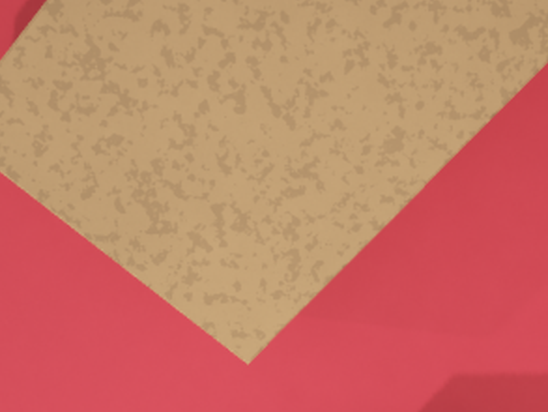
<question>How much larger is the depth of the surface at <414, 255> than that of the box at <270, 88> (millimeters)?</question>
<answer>47 mm</answer>
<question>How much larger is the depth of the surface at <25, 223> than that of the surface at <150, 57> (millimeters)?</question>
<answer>53 mm</answer>
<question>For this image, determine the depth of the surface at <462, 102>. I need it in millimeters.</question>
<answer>189 mm</answer>
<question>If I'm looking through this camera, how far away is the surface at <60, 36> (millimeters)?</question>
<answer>192 mm</answer>
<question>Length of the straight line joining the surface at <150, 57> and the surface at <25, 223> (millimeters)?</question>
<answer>80 mm</answer>
